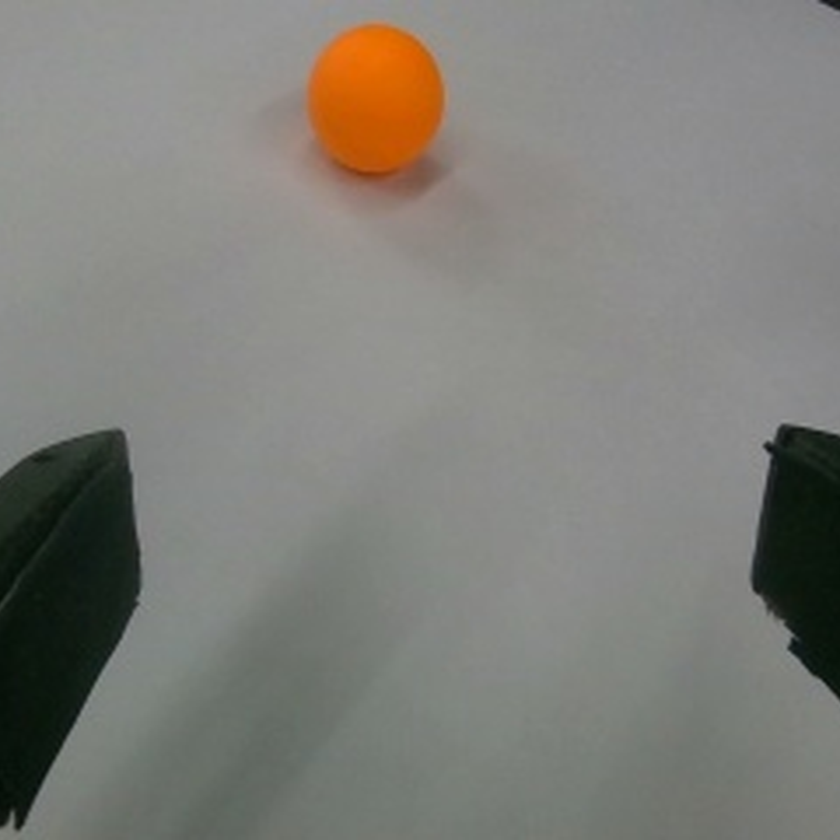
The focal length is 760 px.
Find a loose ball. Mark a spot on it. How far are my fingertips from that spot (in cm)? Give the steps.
Where the fingertips would meet: pixel (436, 470), depth ≈ 11.4 cm
Loose ball: pixel (376, 99), depth ≈ 20.6 cm
Forward = object depth − fingertip depth = 20.6 − 11.4 = 9.2 cm
Right of the fingertips ≈ -0.8 cm
Down from the fingertips ≈ -9.5 cm
Distance = √(forward² + right² + down²) = √(9.2² + (-0.8)² + (-9.5)²) = 13.2 cm
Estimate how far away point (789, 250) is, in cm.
24.3
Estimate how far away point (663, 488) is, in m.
0.18
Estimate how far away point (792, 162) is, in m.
0.27
